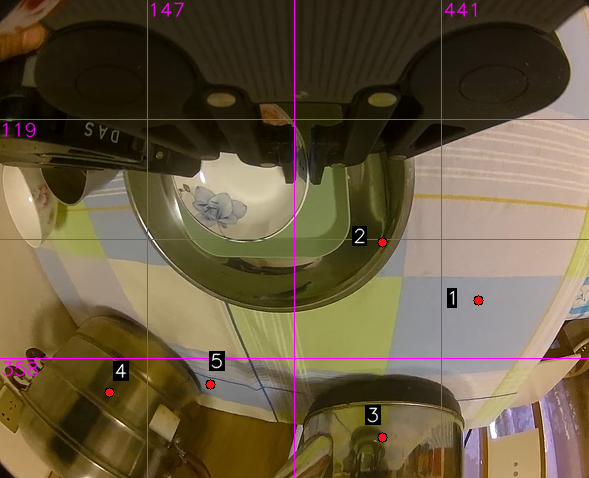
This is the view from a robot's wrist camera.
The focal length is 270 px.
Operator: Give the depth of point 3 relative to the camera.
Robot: 229 millimetres.
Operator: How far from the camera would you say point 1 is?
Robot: 209 millimetres.
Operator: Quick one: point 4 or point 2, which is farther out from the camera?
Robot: Point 4.
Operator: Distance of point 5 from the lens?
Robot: 396 millimetres.
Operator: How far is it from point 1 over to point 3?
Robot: 172 millimetres.
